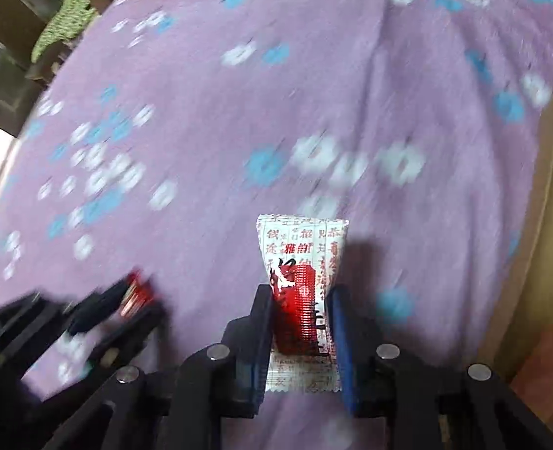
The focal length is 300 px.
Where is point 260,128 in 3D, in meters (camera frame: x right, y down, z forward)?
(-0.011, -0.061, 0.184)

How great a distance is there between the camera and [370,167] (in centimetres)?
15.6

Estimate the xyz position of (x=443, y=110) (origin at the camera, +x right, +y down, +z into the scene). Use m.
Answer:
(0.096, -0.066, 0.147)

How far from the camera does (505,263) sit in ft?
0.391

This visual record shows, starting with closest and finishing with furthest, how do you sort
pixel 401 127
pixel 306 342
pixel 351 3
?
pixel 306 342, pixel 401 127, pixel 351 3

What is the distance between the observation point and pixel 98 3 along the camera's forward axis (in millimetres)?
900

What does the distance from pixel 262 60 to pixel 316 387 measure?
208mm

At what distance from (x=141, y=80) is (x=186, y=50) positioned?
0.052 metres

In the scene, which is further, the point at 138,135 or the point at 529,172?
the point at 138,135

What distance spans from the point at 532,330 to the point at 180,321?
0.197m

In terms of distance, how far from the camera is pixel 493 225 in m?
0.125

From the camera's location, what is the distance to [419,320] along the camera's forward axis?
0.130 metres

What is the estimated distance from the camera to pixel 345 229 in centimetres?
12.0

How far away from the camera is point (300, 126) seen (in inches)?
6.91

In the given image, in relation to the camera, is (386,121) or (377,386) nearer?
(377,386)

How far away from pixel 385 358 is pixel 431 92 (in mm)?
153

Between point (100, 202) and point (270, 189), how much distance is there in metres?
0.148

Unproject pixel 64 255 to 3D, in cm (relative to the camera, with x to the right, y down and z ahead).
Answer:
(-18.8, 2.8, 21.8)

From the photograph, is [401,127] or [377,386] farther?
[401,127]

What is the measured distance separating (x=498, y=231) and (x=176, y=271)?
0.605 ft

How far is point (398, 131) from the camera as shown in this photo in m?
0.155

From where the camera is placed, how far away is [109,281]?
0.195 m

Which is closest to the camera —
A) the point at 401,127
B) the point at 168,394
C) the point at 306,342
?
the point at 168,394
